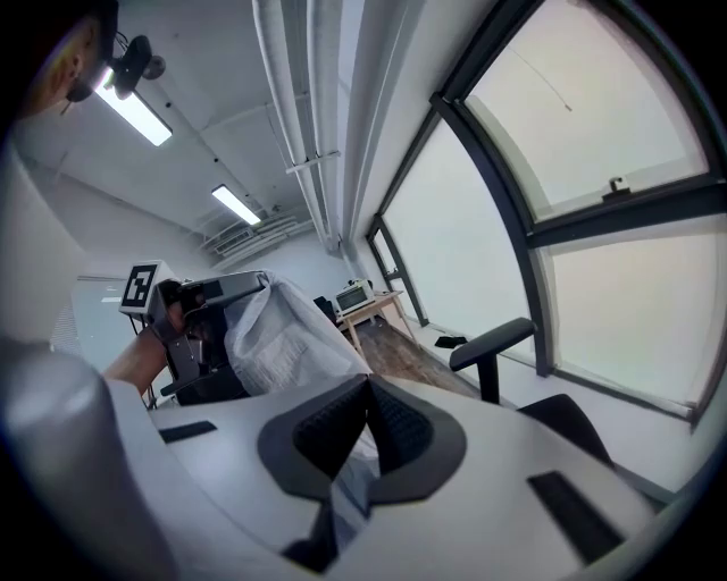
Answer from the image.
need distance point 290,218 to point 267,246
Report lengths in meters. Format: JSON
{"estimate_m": 0.96}
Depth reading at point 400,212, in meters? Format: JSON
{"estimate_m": 1.74}
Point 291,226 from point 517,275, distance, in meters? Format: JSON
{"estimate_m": 3.97}
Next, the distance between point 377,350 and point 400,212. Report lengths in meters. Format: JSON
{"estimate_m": 1.85}
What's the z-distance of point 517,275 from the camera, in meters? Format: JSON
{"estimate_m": 0.78}
